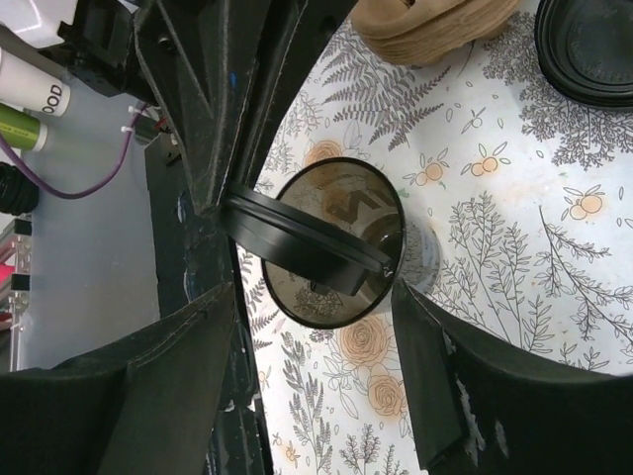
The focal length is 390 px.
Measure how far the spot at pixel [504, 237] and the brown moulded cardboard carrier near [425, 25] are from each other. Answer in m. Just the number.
0.132
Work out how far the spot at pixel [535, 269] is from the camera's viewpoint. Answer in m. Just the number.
0.224
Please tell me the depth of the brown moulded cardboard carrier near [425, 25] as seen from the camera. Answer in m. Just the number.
0.217
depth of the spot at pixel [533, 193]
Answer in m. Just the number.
0.231
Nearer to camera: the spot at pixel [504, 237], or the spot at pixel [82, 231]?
spot at pixel [504, 237]
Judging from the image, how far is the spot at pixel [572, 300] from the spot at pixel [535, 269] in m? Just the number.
0.024
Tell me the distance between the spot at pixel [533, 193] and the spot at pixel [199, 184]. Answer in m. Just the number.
0.193
